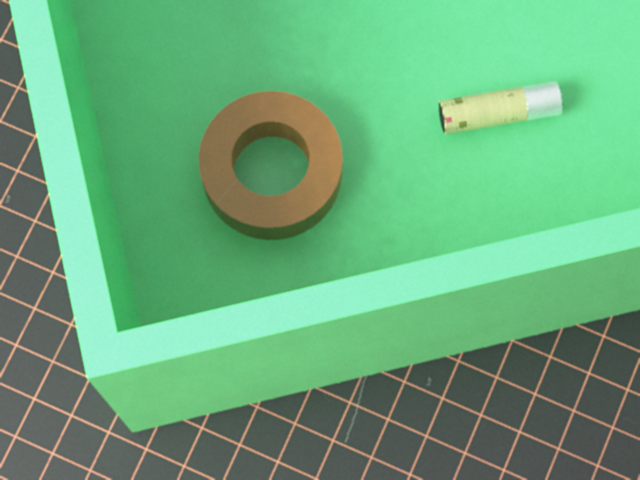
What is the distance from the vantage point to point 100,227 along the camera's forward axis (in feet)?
1.75

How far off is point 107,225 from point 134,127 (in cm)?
8.5

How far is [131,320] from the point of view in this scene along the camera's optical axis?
0.58 metres

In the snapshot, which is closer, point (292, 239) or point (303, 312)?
point (303, 312)

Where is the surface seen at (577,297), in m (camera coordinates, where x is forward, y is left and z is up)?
(0.566, -0.096, -0.021)

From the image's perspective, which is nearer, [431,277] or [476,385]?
[431,277]

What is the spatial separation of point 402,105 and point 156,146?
0.11 metres

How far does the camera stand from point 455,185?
635 millimetres

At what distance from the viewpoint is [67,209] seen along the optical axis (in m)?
0.51

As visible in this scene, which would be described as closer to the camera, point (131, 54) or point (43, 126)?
point (43, 126)

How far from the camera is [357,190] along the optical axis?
63.5 cm

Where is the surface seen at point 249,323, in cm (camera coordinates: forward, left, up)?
(50.0, 2.3, -2.7)

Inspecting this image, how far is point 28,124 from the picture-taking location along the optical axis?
64.8 cm

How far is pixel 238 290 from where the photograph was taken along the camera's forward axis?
2.044 ft

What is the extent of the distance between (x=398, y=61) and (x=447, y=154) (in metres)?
0.05

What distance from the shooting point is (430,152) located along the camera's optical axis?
25.15 inches

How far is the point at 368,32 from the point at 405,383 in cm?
15.3

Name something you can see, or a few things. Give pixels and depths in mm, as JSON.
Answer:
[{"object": "battery", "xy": [500, 107], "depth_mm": 629}]
